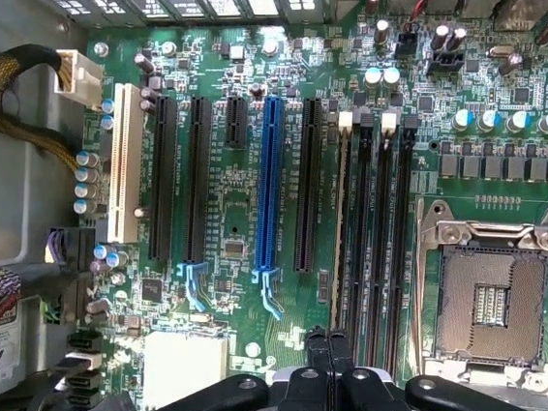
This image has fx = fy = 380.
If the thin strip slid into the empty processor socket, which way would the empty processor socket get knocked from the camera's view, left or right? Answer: Right.
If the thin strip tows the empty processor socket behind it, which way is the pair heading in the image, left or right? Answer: Left.
